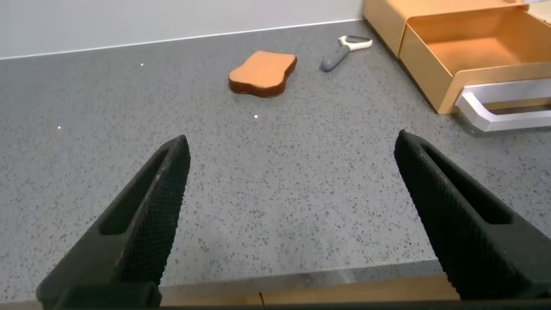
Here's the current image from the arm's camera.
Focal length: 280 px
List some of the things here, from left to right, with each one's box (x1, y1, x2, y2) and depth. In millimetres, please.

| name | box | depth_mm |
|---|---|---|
| toy bread slice | [229, 51, 297, 97] | 462 |
| gray handled peeler | [320, 35, 373, 72] | 534 |
| wooden drawer box | [364, 0, 551, 114] | 488 |

